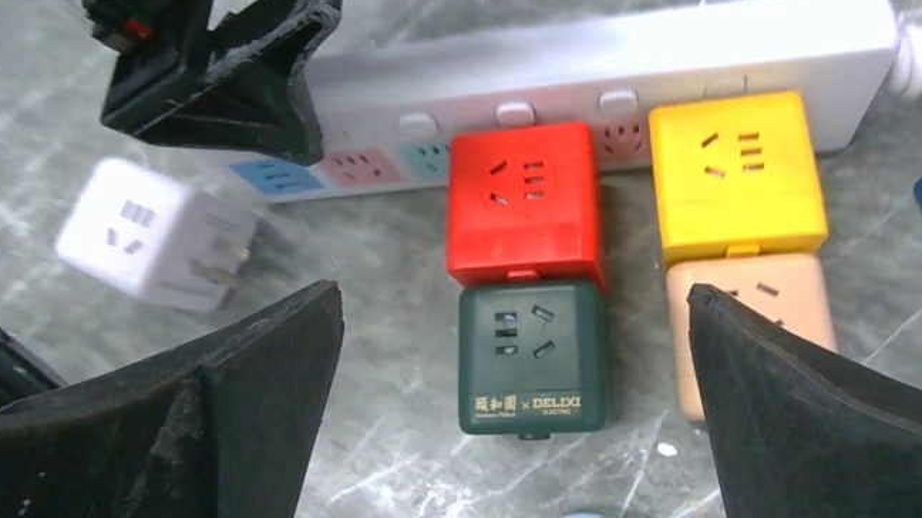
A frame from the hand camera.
<question>Does the yellow cube seen at (732, 150) fall inside the right half of the frame? Format: JSON</question>
<answer>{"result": "yes"}</answer>
<question>Reading the image from its top edge downward, does the long white power strip come after the red cube adapter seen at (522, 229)? Format: JSON</question>
<answer>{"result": "no"}</answer>
<question>Suppose the picture is spun 180°: on which side of the red cube adapter does the yellow cube seen at (732, 150) land, left or right? Format: JSON</question>
<answer>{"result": "left"}</answer>
<question>Which is nearer to bumping into the bottom border of the picture: the yellow cube seen at (732, 150) or the red cube adapter? Format: JSON</question>
<answer>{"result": "the red cube adapter"}</answer>
